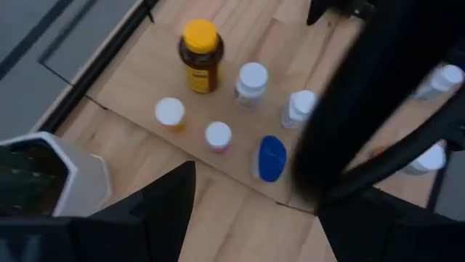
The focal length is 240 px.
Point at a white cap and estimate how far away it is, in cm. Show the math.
Location: (219, 136)
Opposite edges: (218, 121), (218, 148)
Size in pixels = 148 - 121 = 27 px
Physical size ≈ 4.0 cm
Depth = focal length × physical size / size in pixels = 240 × 4.0 / 27 = 35.6 cm
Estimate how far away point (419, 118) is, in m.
0.525
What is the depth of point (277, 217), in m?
0.454
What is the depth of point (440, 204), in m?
0.484
